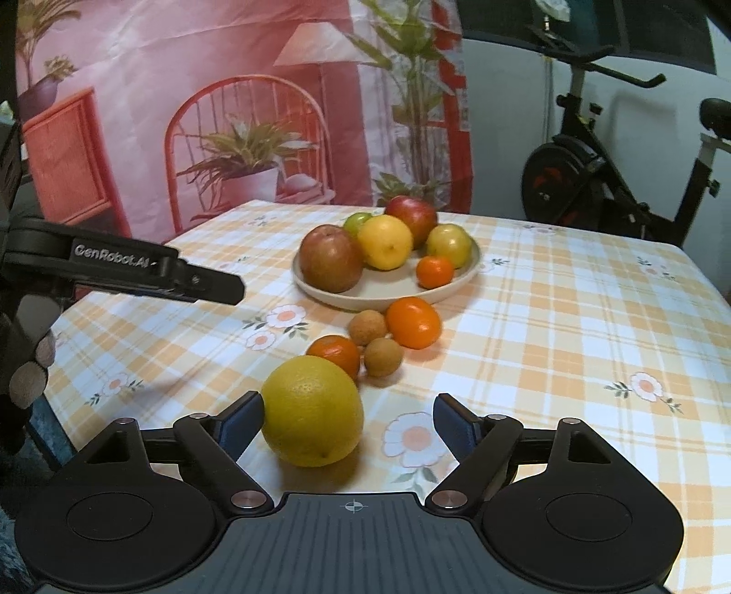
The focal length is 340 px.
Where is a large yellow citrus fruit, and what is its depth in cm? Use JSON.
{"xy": [313, 407], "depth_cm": 14.3}
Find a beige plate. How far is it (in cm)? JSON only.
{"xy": [384, 283], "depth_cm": 33.1}
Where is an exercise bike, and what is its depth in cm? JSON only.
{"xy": [574, 186], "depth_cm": 100.7}
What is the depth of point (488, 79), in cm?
115.3
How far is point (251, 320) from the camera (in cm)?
31.6
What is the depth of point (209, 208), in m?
0.75
